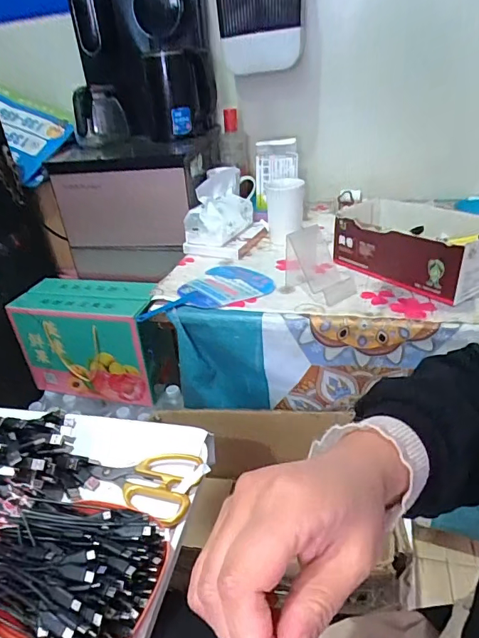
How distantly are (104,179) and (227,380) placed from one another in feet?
1.66

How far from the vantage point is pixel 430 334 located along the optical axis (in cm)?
69.6

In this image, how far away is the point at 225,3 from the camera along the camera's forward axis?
0.89m

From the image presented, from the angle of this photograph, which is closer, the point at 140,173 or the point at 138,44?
the point at 140,173

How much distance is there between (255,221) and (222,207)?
13.6cm

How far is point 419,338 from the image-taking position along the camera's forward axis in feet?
2.30

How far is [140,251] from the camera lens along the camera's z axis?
1040 millimetres

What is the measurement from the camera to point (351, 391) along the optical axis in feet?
2.53

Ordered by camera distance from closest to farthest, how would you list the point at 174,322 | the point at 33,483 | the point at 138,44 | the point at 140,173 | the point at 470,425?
the point at 470,425 < the point at 33,483 < the point at 174,322 < the point at 140,173 < the point at 138,44

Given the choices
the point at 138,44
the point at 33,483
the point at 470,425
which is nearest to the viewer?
the point at 470,425

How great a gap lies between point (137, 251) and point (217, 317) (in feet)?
1.24

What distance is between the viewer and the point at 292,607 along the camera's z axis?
0.18 m

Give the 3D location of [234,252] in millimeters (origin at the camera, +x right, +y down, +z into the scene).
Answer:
(-12, -130, 934)

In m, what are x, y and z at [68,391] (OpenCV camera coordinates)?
(-0.421, 0.179, 1.078)

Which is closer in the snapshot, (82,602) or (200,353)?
(82,602)

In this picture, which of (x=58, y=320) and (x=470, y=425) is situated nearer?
(x=470, y=425)

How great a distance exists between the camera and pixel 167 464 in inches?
19.51

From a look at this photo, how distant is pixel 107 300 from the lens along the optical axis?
3.251 ft

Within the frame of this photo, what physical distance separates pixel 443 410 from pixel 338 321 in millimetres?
421

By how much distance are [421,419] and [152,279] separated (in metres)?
0.85

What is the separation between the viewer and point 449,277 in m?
0.70

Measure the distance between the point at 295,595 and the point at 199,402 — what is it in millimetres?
687

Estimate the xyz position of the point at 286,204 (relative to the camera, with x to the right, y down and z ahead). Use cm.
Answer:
(10.2, -25.0, 105.0)
